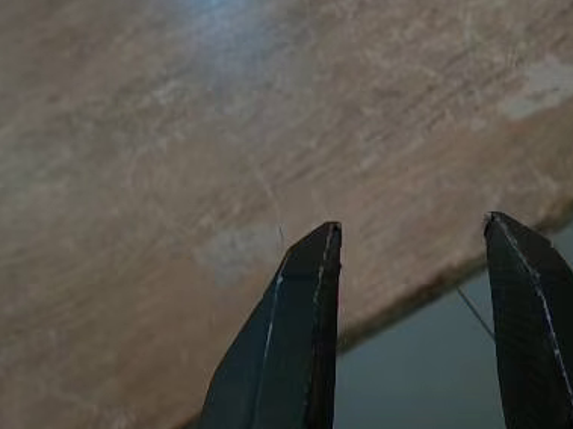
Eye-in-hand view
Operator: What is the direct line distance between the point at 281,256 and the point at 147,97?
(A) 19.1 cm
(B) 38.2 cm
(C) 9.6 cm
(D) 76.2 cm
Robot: C
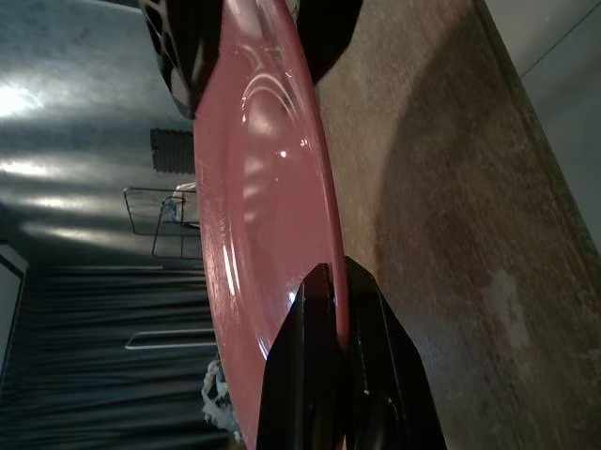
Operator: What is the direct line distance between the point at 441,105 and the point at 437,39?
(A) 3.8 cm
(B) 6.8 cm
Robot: A
